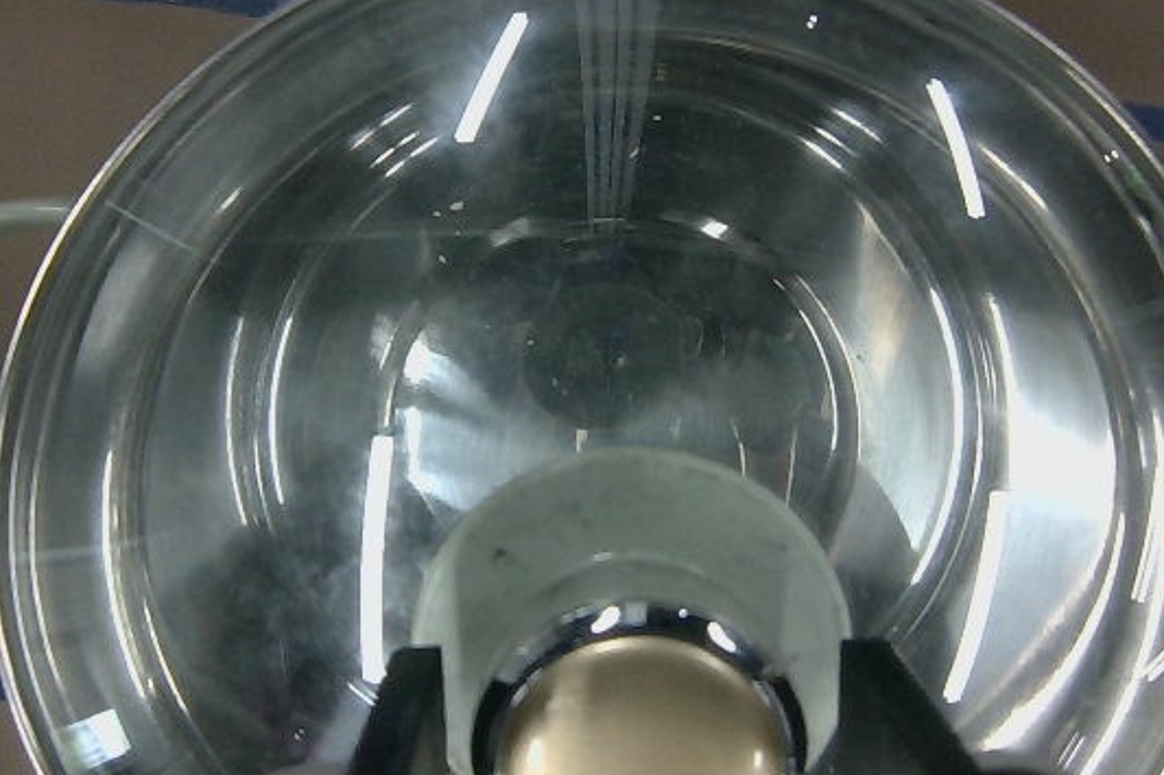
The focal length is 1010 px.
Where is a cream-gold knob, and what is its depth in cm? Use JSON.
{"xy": [638, 745], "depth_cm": 13.0}
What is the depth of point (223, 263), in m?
0.20
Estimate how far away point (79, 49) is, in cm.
30.7
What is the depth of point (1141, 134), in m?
0.17
